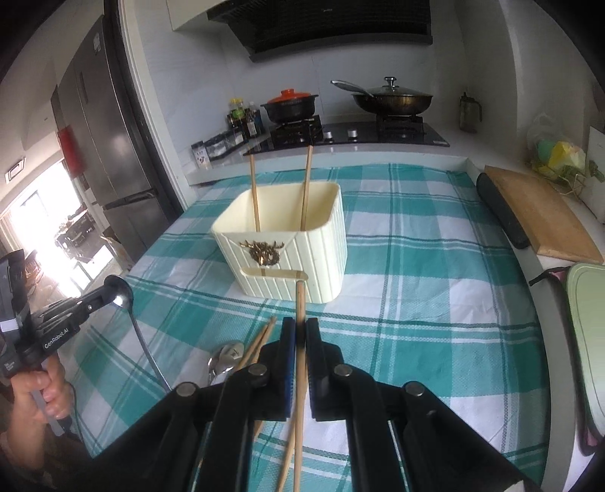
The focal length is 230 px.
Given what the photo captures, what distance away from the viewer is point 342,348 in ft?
0.874

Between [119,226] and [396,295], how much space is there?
5.628ft

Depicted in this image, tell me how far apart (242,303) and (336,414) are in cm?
30.7

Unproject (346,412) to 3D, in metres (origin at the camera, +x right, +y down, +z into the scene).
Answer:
(0.015, 0.047, 0.061)

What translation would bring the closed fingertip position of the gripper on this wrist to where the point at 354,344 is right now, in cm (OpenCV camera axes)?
(6.6, 6.4, 13.7)

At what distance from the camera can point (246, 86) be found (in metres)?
1.007

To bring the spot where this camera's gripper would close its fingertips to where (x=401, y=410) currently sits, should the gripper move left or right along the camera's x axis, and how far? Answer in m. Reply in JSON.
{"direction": "right", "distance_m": 0.031}

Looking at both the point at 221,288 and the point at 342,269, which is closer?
the point at 342,269

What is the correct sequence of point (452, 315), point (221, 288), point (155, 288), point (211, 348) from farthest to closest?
point (155, 288), point (221, 288), point (211, 348), point (452, 315)

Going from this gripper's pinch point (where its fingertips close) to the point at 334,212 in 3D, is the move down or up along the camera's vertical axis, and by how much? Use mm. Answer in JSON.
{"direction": "up", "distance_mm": 94}

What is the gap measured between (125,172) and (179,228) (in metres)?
0.675

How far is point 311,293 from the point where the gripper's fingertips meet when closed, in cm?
18.2

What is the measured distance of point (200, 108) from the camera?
848 mm

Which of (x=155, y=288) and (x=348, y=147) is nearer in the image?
(x=155, y=288)

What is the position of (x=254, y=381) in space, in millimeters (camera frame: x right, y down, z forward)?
(-14, 39, 68)

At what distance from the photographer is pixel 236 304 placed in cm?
35.3

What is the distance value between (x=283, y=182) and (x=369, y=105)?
0.442 meters

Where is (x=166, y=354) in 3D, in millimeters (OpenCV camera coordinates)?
(-209, 145, 302)

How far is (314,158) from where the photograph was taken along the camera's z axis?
2.181ft

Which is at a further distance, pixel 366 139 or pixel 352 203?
pixel 366 139

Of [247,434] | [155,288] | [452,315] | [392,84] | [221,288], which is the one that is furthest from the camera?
[392,84]

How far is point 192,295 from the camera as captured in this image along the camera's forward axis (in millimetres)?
390

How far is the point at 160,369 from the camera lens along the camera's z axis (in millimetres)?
281

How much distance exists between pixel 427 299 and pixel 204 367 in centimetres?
32.1

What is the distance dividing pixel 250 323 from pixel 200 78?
1147 mm

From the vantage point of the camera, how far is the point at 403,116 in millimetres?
676

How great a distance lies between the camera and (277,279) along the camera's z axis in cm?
30.9
